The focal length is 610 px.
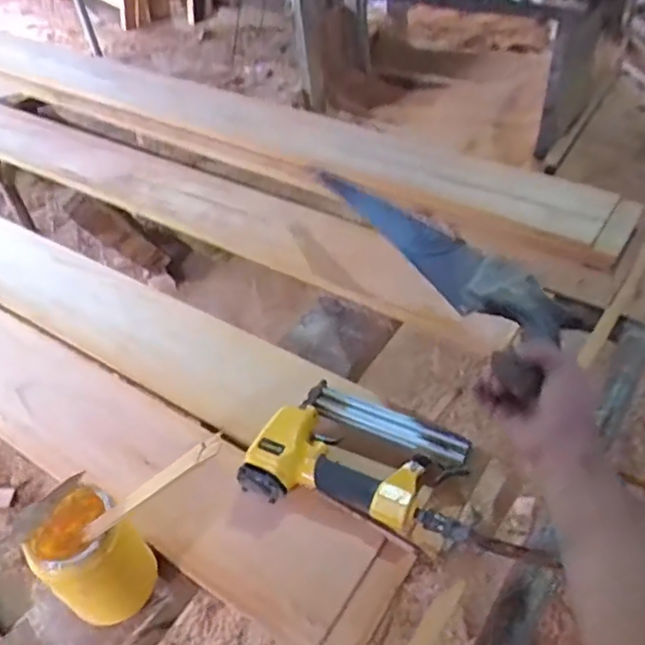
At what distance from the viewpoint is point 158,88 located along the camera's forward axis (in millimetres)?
1323

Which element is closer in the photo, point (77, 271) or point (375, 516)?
point (375, 516)

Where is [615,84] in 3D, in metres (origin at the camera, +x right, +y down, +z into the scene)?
(0.945, -0.769, 1.971)

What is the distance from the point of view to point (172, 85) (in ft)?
4.274

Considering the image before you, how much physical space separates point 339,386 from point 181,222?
51.4cm

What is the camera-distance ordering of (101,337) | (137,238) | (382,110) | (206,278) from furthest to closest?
(382,110), (206,278), (137,238), (101,337)

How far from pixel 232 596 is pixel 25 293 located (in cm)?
62.0

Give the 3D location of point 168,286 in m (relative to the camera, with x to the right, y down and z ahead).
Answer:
(-0.538, -0.125, 2.126)

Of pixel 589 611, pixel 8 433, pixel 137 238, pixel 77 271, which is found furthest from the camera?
pixel 137 238

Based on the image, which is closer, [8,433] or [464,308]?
[464,308]

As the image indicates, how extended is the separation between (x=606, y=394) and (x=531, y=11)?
1.970 meters

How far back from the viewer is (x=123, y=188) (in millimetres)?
1193

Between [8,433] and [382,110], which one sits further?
[382,110]

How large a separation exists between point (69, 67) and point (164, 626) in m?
1.276

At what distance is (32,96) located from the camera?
149.5 cm

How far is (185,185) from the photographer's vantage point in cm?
112.7

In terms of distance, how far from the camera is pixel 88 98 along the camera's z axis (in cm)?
140.6

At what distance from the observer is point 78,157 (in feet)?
4.202

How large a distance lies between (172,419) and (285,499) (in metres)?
0.193

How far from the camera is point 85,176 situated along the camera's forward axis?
4.104 ft

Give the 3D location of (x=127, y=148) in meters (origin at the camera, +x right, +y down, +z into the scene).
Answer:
(-0.398, -0.355, 1.244)

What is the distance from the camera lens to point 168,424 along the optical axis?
78.7cm

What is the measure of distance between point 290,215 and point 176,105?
1.512 feet
